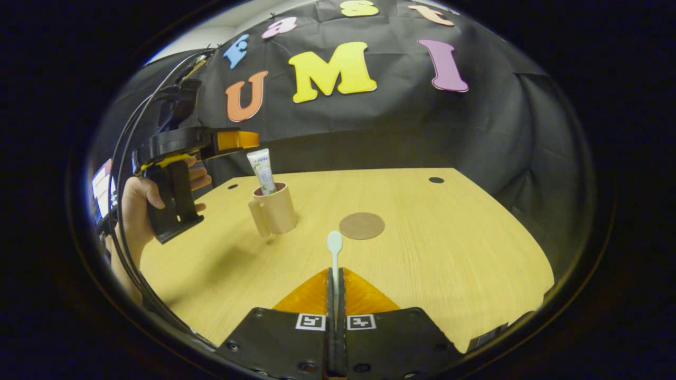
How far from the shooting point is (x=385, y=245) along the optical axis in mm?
285

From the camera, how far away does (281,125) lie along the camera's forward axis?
66.5 centimetres

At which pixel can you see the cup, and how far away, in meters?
(274, 211), 0.316 meters

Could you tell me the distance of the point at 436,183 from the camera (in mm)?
490

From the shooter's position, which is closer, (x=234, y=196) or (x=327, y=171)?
(x=234, y=196)

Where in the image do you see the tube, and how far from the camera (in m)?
[262,170], 0.276 m

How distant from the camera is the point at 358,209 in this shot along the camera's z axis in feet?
1.343

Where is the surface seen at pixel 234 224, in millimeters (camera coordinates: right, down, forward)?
(-293, 92, 394)

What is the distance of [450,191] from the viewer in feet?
1.419

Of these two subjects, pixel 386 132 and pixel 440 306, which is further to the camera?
pixel 386 132

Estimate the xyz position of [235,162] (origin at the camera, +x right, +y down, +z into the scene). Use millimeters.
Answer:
(-592, -209, 809)

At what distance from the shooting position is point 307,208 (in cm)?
44.3

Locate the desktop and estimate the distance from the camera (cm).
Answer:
[449, 247], 24.3 cm

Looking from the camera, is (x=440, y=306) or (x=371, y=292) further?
(x=440, y=306)

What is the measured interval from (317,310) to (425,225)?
1.004 feet

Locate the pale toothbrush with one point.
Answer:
(334, 253)

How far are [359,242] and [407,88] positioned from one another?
1.961ft

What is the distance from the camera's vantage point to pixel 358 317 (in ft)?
0.211

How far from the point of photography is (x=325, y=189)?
21.49 inches

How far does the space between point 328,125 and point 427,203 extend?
49.1 centimetres

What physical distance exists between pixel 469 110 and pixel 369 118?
1.347 feet

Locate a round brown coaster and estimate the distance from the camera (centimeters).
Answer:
(362, 225), 34.7 centimeters
